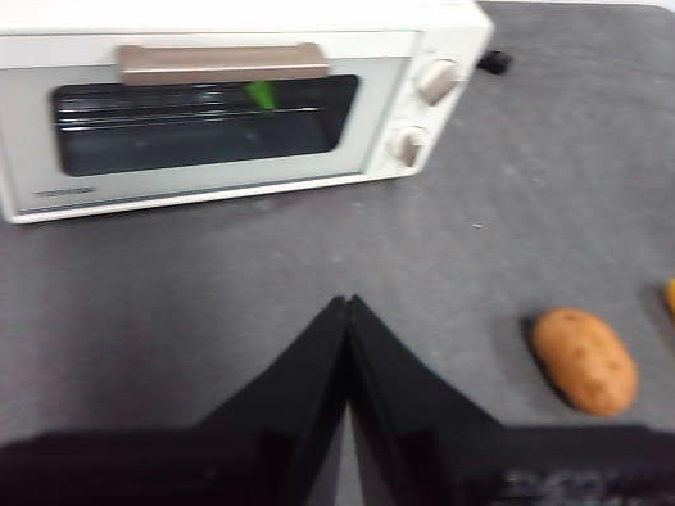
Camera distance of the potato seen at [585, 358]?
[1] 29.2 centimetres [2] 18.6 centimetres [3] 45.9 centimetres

3

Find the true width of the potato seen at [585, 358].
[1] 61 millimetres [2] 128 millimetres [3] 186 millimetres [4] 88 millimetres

1

